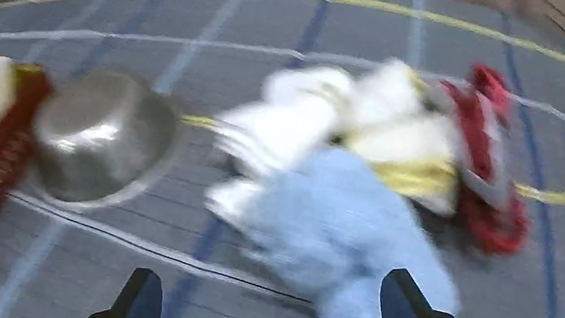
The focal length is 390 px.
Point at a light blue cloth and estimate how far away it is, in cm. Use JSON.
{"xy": [327, 224], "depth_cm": 14.8}
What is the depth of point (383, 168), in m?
0.190
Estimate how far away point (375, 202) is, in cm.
15.5
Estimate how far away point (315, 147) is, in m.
0.218
